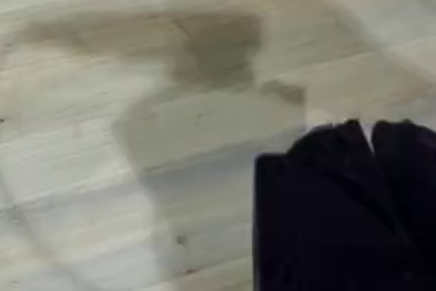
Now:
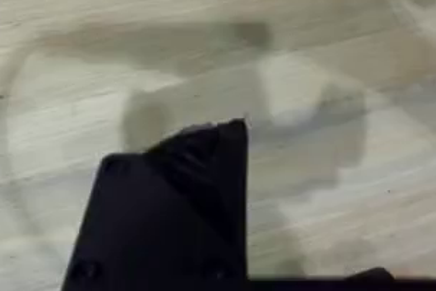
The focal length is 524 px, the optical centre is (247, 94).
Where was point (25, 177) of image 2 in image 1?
[29, 201]
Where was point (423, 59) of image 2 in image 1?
[427, 74]
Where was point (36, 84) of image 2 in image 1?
[38, 107]
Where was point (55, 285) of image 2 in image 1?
out of view
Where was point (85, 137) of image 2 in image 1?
[88, 159]
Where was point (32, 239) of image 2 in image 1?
[36, 263]
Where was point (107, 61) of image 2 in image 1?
[109, 82]
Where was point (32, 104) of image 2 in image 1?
[34, 127]
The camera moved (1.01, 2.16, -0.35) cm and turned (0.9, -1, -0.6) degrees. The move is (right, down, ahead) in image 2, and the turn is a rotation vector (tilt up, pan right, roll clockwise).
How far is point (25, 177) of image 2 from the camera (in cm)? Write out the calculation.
Same point in image 1: (29, 201)
Lens distortion: small
Corrected for the turn = (29, 201) rotated by (-0.9, 1, 0.6) degrees = (38, 207)
Parallax in y = 207 - 177 = 30 px
Pixels from centre = 207 - 94 = 113 px
Depth = (focal length * move down - pixels from centre * move ahead) / parallax = (524 * 2.16 - 113 * (-0.35)) / 30 = (1131.84 - (-39.55)) / 30 = 1171.39 / 30 = 39.0 cm
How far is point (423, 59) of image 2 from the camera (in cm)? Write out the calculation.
Same point in image 1: (427, 74)
Lens distortion: small
Corrected for the turn = (427, 74) rotated by (-0.9, 1, 0.6) degrees = (437, 84)
Parallax in y = 84 - 59 = 25 px
Pixels from centre = 84 - 94 = -10 px
Depth = (focal length * move down - pixels from centre * move ahead) / parallax = (524 * 2.16 - (-10) * (-0.35)) / 25 = (1131.84 - 3.5) / 25 = 1128.34 / 25 = 45.1 cm
